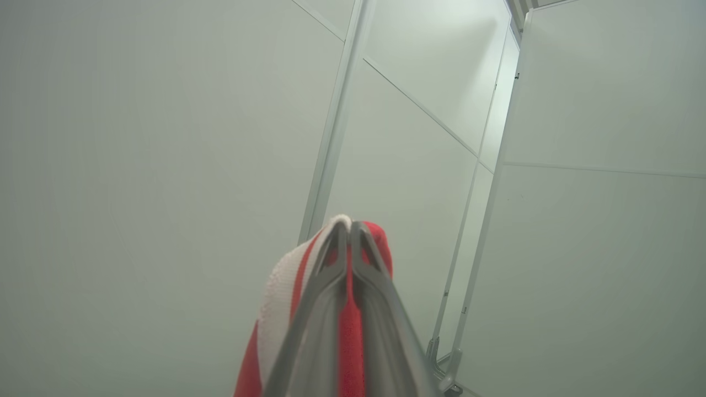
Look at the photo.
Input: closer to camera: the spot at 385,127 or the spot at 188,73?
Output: The spot at 188,73.
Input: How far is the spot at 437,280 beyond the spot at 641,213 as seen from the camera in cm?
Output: 46.2 cm.
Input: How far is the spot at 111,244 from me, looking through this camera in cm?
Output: 44.5 cm.
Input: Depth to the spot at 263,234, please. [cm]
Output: 66.0 cm.
